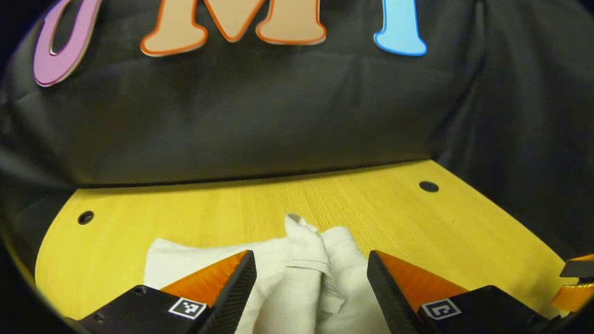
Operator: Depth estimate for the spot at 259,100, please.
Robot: 41.2cm
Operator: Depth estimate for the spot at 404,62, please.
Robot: 43.3cm
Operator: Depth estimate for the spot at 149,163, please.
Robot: 41.4cm
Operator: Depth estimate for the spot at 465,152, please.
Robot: 60.6cm
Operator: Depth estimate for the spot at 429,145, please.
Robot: 57.7cm
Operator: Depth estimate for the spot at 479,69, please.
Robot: 47.6cm
